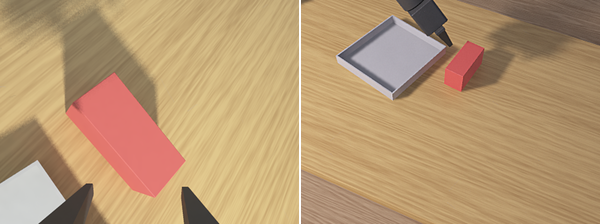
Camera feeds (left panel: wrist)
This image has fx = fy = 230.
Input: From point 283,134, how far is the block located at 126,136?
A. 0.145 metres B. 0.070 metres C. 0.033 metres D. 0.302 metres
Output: D.
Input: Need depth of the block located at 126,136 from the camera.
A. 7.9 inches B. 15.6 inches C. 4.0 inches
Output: A.
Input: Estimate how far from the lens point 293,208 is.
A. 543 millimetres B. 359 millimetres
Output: B.
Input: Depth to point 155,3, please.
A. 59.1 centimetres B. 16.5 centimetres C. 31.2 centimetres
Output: C.
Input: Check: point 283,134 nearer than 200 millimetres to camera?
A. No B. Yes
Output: A.
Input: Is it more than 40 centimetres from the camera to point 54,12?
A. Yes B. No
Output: B.
